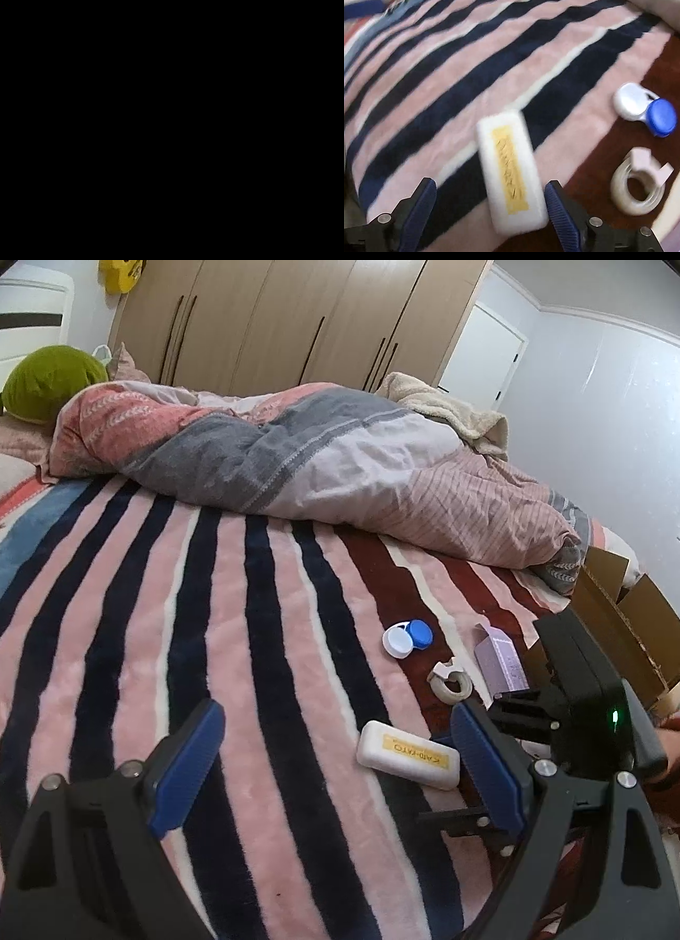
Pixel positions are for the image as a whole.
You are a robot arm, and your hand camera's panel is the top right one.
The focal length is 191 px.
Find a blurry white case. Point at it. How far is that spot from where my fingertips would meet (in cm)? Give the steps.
Where the fingertips would meet: pixel (488, 186), depth ≈ 12.9 cm
Blurry white case: pixel (509, 170), depth ≈ 11.8 cm
Ahead = object depth - fingertip depth = 11.8 - 12.9 = -1.1 cm
Right of the fingertips ≈ 1.3 cm
Down from the fingertips ≈ -1.3 cm
Total distance = sqrt(ahead^2 + right^2 + down^2) = sqrt((-1.1)^2 + 1.3^2 + (-1.3)^2) = 2.1 cm
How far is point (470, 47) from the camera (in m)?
0.201
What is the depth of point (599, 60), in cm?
14.9
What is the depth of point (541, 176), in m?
0.123
